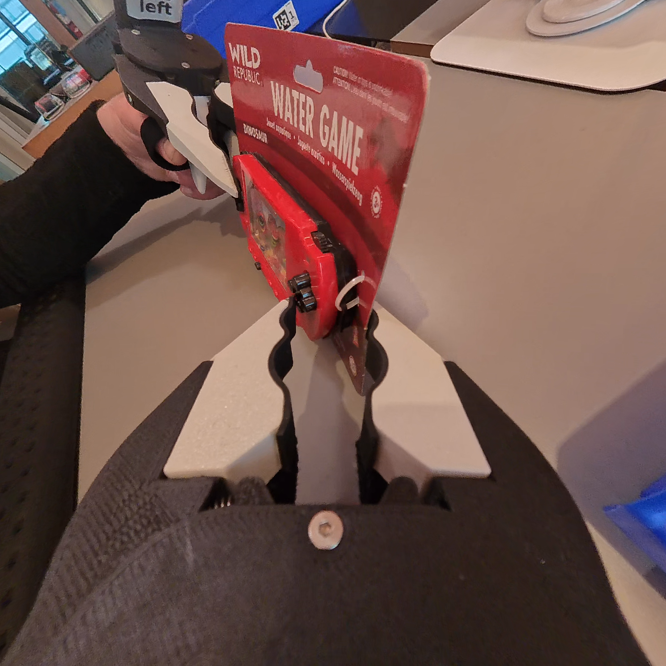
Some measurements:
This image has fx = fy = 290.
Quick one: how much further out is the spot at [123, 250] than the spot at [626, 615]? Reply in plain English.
The depth of the spot at [123, 250] exceeds that of the spot at [626, 615] by 30.1 centimeters.
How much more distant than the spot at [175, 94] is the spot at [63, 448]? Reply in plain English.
The distance from the camera to the spot at [63, 448] exceeds that to the spot at [175, 94] by 3.8 centimeters.
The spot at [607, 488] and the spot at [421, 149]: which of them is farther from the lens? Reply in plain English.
Between the spot at [607, 488] and the spot at [421, 149], the object deeper in the scene is the spot at [421, 149].
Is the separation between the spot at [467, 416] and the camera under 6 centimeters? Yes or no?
No
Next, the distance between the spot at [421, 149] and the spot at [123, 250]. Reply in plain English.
The distance of the spot at [421, 149] from the spot at [123, 250] is about 40.3 centimeters.
